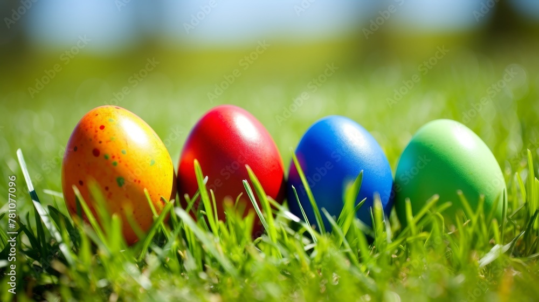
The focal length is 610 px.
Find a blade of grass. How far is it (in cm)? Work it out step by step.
Pixel: (309, 193)
Opposite edges: (291, 149), (324, 233)
Size in pixels = sqrt((324 - 291)^2 + (233 - 149)^2) = 90 px
Actual size: about 3.5 cm
Distance = focal length * actual size / size in pixels = 610 * 3.5 / 90 = 23.7 cm
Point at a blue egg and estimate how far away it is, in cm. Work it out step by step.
Pixel: (339, 169)
Opposite edges: (287, 190), (384, 154)
Size in pixels = sqrt((384 - 287)^2 + (190 - 154)^2) = 103 px
Actual size: about 4.3 cm
Distance = focal length * actual size / size in pixels = 610 * 4.3 / 103 = 25.5 cm
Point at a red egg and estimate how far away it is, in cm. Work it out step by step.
Pixel: (230, 158)
Opposite edges: (188, 136), (284, 185)
Size in pixels = sqrt((284 - 188)^2 + (185 - 136)^2) = 108 px
Actual size: about 4.5 cm
Distance = focal length * actual size / size in pixels = 610 * 4.5 / 108 = 25.4 cm
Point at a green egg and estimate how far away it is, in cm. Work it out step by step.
Pixel: (448, 171)
Opposite edges: (398, 164), (504, 179)
Size in pixels = sqrt((504 - 398)^2 + (179 - 164)^2) = 107 px
Actual size: about 4.4 cm
Distance = focal length * actual size / size in pixels = 610 * 4.4 / 107 = 25.1 cm
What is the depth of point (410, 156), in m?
0.258
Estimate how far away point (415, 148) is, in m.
0.258
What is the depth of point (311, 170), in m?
0.253
